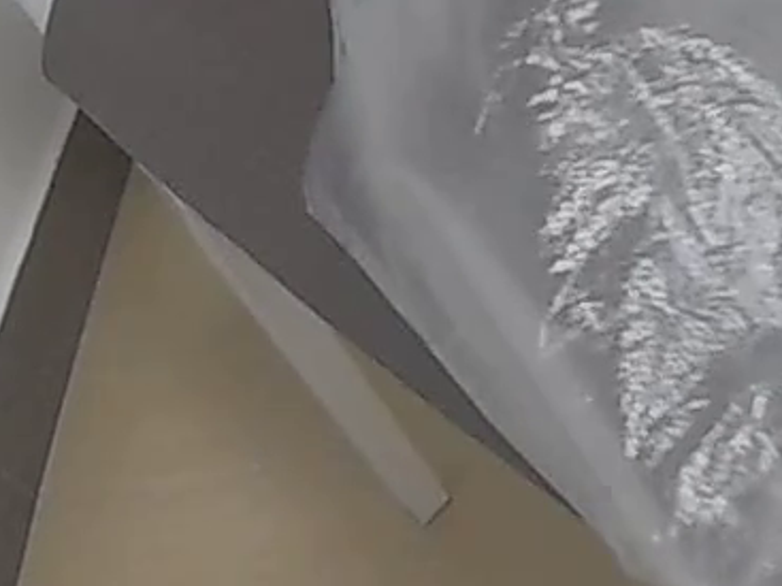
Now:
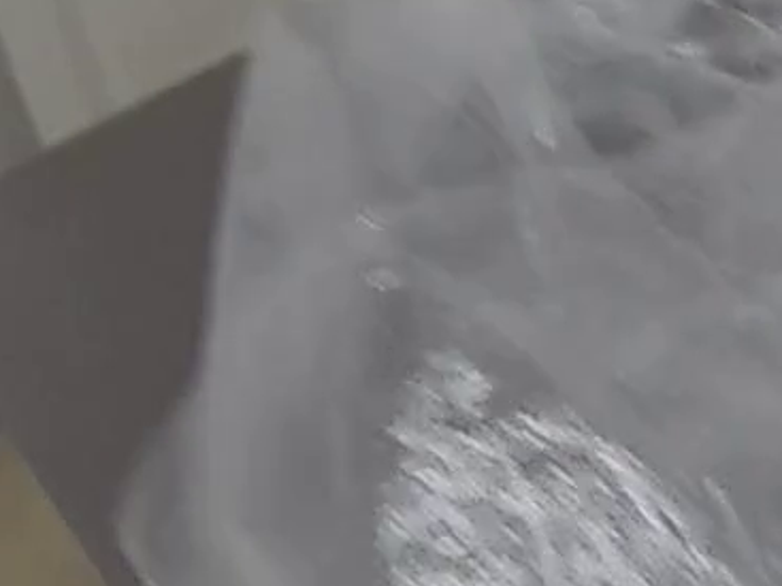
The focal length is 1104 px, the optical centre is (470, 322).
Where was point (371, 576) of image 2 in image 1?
[533, 174]
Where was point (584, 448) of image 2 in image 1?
[695, 50]
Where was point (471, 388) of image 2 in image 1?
[589, 12]
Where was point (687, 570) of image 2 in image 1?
out of view
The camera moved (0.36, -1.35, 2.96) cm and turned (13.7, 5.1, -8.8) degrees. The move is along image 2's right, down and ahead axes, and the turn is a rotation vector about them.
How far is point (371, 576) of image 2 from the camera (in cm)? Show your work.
In image 1: (533, 174)
Lens distortion: small
Without the rotation = (533, 174) rotated by (-13.7, -5.1, 8.8) degrees = (436, 442)
Disparity in y = 442 − 576 = -134 px
Pixels from centre = 442 − 322 = 120 px
Depth = (focal length × move down − pixels from centre × move ahead) / disparity = (1104 × (-1.35) − 120 × 2.96) / (-134) = (-1490.4 − 355.2) / (-134) = -1845.6 / (-134) = 13.8 cm
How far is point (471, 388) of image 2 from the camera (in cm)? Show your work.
In image 1: (589, 12)
Lens distortion: small
Without the rotation = (589, 12) rotated by (-13.7, -5.1, 8.8) degrees = (512, 297)
Disparity in y = 297 − 388 = -91 px
Pixels from centre = 297 − 322 = -25 px
Depth = (focal length × move down − pixels from centre × move ahead) / disparity = (1104 × (-1.35) − (-25) × 2.96) / (-91) = (-1490.4 − (-74)) / (-91) = -1416.4 / (-91) = 15.6 cm
